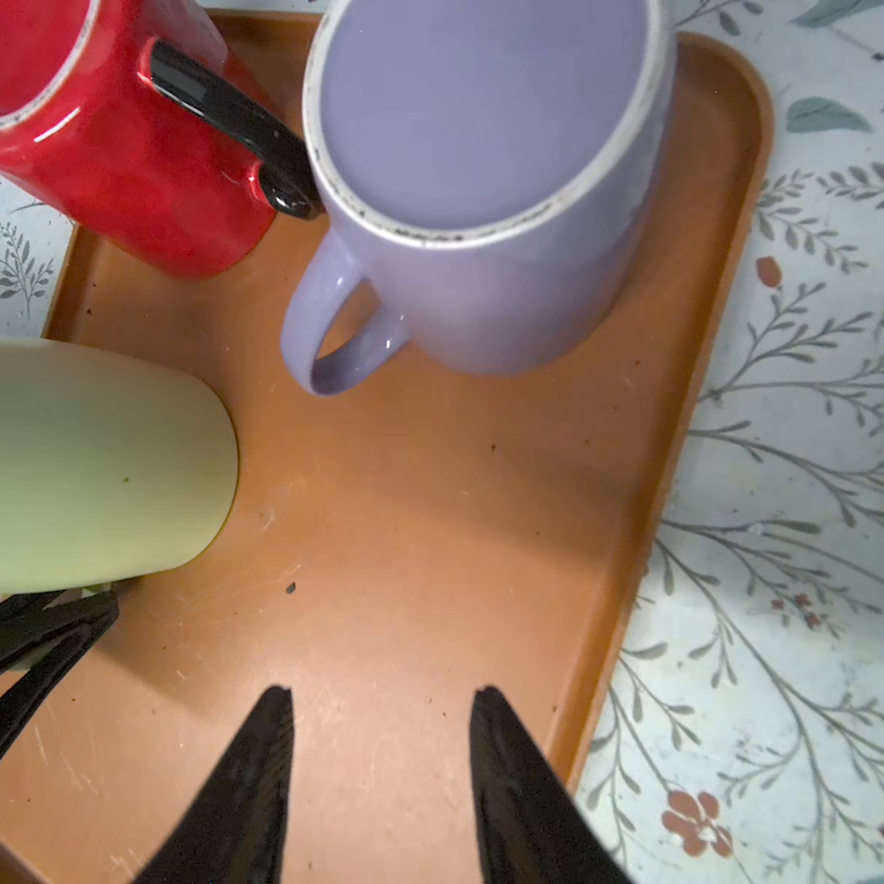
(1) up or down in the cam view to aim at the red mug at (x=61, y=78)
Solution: Up.
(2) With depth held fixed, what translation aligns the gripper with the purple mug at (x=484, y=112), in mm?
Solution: 22 mm to the right, 96 mm up.
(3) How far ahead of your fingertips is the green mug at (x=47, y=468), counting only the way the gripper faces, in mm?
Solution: About 58 mm.
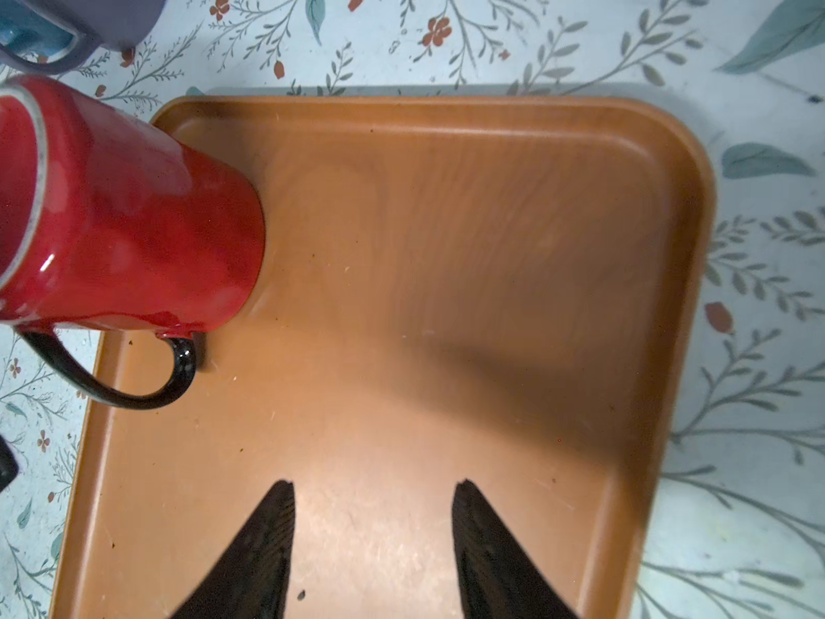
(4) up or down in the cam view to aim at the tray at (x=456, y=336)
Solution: Up.
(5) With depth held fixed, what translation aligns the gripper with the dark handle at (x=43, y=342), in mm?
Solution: 118 mm to the left, 19 mm up.
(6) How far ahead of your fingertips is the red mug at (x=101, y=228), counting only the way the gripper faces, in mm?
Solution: About 48 mm.
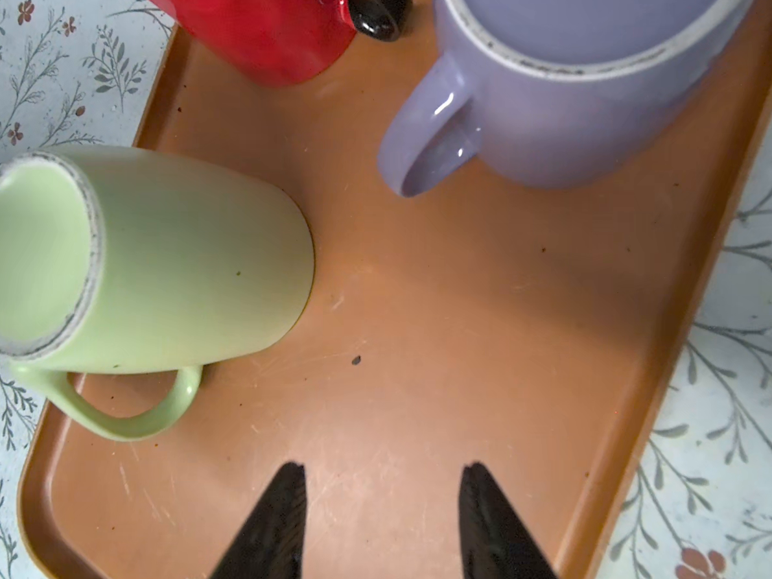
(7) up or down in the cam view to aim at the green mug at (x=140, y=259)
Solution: Up.
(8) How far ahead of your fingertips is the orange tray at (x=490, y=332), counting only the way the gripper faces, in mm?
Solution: About 85 mm.
